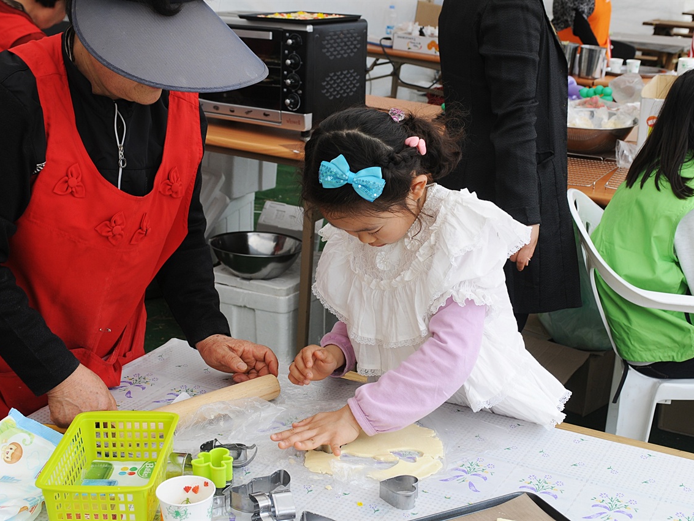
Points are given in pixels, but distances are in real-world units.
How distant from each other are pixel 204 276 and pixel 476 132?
1.01 m

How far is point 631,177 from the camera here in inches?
84.6

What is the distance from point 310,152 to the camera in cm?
125

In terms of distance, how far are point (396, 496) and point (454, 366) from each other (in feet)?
0.80

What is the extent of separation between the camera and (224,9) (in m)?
5.50

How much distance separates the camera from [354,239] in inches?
55.8

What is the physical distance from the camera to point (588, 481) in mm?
1124

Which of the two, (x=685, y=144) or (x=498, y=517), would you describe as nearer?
(x=498, y=517)

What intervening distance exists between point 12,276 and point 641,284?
1.65 m

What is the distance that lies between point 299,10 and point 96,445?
6.08 meters

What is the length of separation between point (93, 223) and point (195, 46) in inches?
15.1

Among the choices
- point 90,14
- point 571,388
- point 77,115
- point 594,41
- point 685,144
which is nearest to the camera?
point 90,14

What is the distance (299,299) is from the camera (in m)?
2.79

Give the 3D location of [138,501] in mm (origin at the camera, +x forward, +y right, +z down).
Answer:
(921, -271, 313)

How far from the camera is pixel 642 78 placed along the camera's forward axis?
14.1 ft

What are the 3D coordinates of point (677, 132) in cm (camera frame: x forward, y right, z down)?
(207, 95, -37)

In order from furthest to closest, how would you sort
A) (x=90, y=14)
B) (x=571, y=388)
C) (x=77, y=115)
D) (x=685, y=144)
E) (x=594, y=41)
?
(x=594, y=41) → (x=571, y=388) → (x=685, y=144) → (x=77, y=115) → (x=90, y=14)

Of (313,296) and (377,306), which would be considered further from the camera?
(313,296)

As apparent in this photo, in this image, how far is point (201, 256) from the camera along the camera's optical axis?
1506mm

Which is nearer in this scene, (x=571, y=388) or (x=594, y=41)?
(x=571, y=388)

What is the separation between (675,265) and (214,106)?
1.83 meters

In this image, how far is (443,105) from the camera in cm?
228

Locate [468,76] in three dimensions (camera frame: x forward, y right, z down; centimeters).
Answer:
(207, 35, -53)
